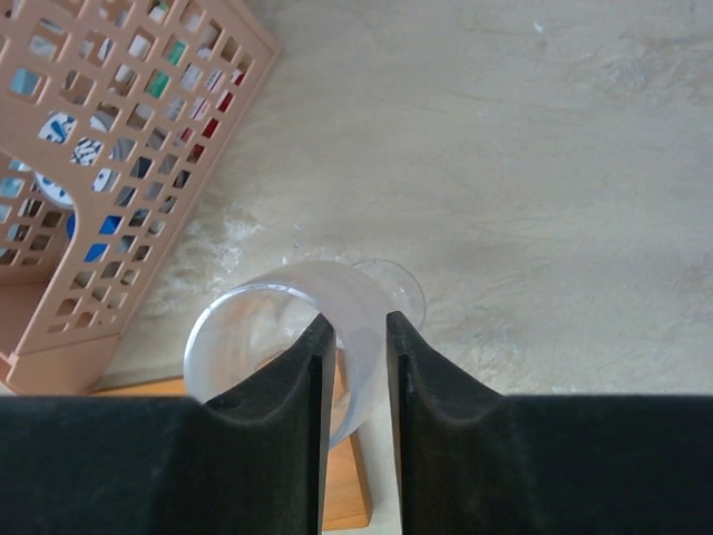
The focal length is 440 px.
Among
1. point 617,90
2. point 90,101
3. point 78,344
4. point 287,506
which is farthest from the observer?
point 78,344

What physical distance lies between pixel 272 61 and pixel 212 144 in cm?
7.4

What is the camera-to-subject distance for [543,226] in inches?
11.10

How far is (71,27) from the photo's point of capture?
185 mm

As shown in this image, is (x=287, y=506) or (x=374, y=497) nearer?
(x=287, y=506)

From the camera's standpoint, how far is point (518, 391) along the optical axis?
28.8cm

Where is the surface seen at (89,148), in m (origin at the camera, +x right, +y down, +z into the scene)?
(-0.147, -0.067, 0.232)

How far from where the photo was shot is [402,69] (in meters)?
0.30

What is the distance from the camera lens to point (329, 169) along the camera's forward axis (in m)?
0.31

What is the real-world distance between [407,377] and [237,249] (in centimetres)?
25.9

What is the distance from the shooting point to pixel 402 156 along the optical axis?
0.983 feet

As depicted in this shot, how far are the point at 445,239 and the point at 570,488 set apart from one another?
0.27m

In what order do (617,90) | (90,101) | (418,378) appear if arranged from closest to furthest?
(418,378)
(90,101)
(617,90)

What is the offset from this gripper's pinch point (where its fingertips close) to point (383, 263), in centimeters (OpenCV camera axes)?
(1.5, -2.3, 15.5)

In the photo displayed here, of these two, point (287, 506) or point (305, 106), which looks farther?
point (305, 106)

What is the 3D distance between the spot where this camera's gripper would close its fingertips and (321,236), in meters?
0.17

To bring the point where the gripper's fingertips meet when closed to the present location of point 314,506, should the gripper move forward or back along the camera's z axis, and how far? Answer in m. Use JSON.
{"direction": "back", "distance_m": 0.061}

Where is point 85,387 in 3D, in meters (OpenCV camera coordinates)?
(-0.217, 0.089, 0.337)

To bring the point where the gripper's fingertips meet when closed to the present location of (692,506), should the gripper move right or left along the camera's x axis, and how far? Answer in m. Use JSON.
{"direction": "right", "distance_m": 0.024}

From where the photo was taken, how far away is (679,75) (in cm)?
26.3

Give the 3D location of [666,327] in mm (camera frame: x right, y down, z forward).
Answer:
(188, 33, 269)

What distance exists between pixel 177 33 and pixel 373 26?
5.29 inches

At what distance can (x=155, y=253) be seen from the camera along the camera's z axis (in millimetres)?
324

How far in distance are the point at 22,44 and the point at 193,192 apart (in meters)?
0.15

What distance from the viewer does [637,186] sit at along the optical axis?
270 mm

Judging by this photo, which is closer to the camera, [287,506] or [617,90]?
[287,506]

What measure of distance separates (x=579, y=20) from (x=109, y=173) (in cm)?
30.2
